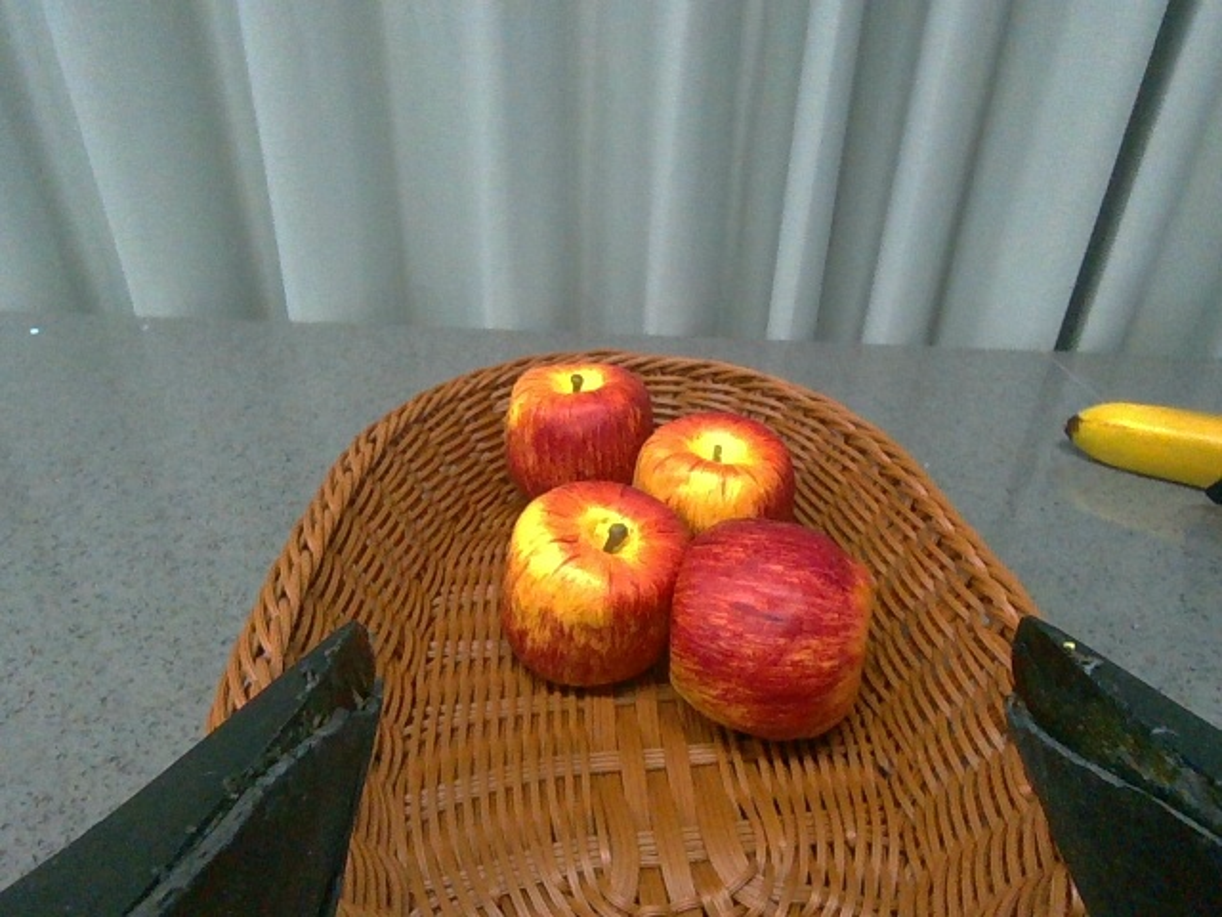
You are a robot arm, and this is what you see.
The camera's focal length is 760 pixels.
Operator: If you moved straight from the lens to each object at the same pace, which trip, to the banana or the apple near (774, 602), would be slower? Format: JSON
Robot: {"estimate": "the banana"}
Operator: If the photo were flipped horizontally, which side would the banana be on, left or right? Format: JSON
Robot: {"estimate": "left"}
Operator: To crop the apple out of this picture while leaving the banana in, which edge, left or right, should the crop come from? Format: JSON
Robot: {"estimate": "left"}
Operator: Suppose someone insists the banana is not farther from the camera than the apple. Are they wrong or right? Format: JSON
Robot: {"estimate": "wrong"}
